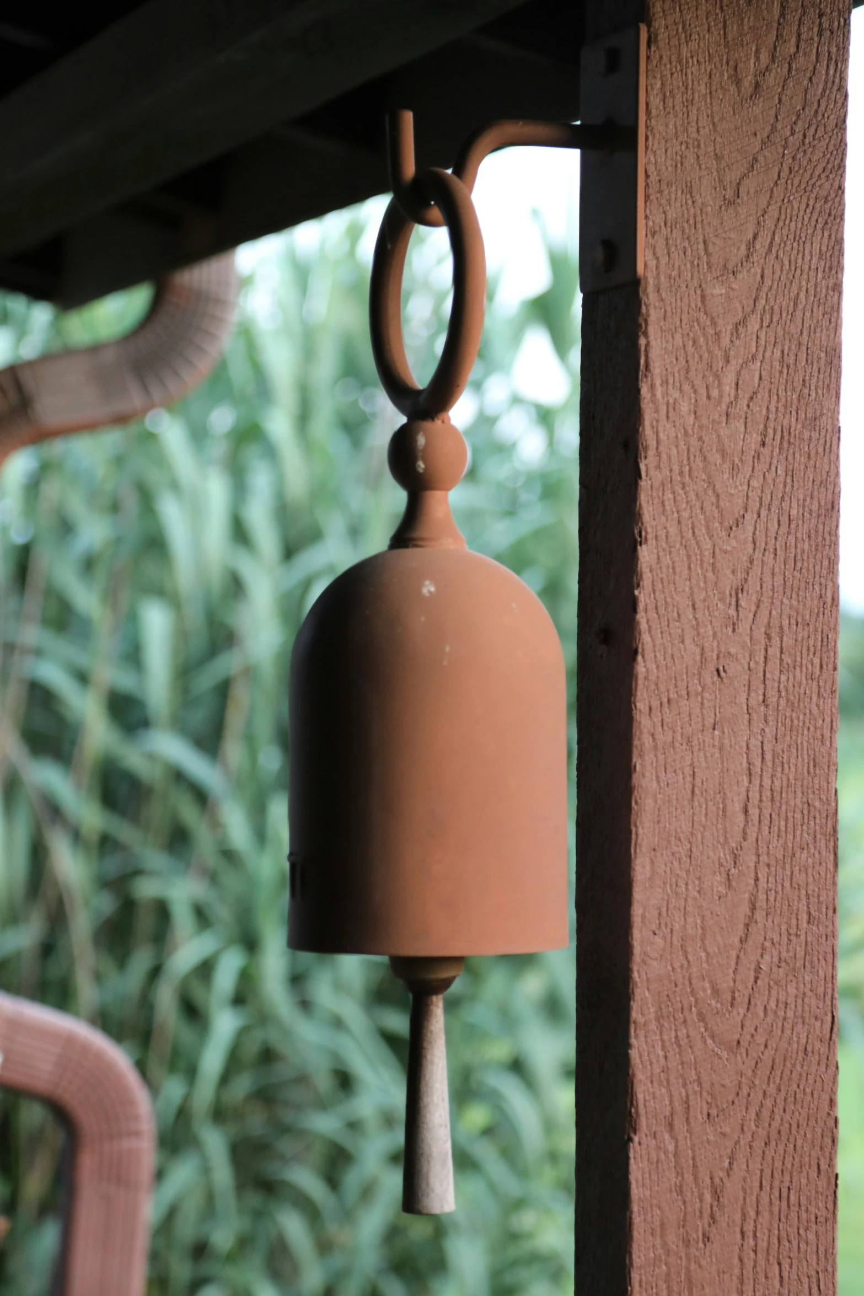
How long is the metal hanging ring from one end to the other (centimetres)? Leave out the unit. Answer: 13.1
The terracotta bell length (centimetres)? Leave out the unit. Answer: 53.8
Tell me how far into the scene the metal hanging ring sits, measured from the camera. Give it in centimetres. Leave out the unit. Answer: 106.8
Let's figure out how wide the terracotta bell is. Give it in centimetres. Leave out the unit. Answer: 13.7
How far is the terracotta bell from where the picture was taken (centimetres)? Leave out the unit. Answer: 105.9
